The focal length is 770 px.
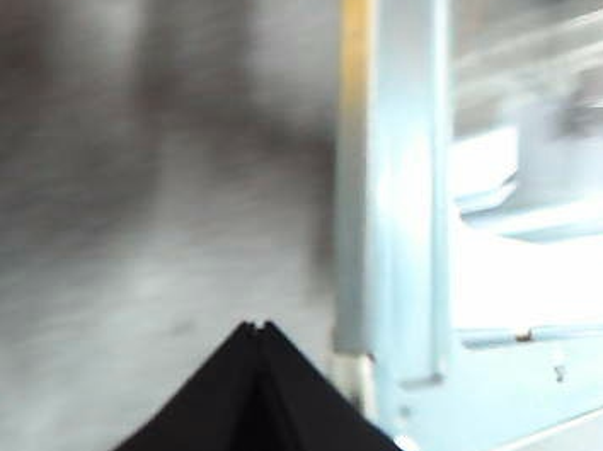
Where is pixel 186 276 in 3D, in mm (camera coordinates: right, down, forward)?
(-26, 11, 171)

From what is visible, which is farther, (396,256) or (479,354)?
(479,354)

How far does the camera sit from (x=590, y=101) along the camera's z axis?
329 mm

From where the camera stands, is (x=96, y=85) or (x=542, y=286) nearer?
(x=96, y=85)

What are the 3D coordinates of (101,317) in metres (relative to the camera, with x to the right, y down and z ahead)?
(-0.040, 0.018, 0.152)

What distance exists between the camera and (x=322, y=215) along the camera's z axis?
0.699 ft

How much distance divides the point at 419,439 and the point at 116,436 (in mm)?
61

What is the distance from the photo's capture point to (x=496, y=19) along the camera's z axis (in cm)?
27.7

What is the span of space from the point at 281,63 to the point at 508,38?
12.8cm

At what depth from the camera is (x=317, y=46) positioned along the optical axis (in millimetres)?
201

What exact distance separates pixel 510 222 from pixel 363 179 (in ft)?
0.51

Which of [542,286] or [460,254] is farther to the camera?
[542,286]

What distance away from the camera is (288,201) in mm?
199

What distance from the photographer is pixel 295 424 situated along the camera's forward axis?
94 mm

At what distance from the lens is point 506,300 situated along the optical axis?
0.27 metres

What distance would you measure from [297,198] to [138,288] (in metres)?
0.06

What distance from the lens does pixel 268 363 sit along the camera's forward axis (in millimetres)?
113

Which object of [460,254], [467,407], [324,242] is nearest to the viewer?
[467,407]

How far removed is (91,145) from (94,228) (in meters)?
0.02

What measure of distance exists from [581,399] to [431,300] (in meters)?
0.10

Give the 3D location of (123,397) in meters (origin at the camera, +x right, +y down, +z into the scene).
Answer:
(-0.037, 0.036, 0.160)

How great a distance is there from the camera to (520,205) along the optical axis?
0.28m

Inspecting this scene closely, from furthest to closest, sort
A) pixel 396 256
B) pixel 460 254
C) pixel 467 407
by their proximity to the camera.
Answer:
pixel 460 254 > pixel 467 407 > pixel 396 256
